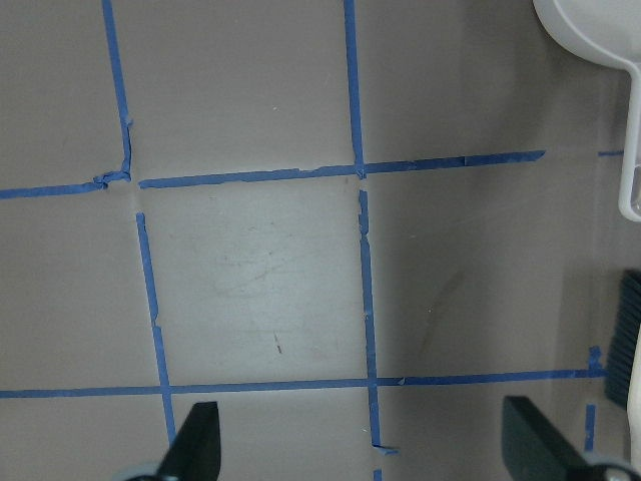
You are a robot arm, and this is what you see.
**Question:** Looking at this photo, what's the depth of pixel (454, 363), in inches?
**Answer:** 20.2 inches

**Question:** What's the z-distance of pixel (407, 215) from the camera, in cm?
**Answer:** 48.5 centimeters

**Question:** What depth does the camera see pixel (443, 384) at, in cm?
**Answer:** 52.1 centimeters

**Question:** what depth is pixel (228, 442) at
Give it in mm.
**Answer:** 553 millimeters

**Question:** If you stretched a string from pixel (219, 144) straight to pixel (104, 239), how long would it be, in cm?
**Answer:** 16.8 centimeters

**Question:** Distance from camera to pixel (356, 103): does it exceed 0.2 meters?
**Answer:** yep

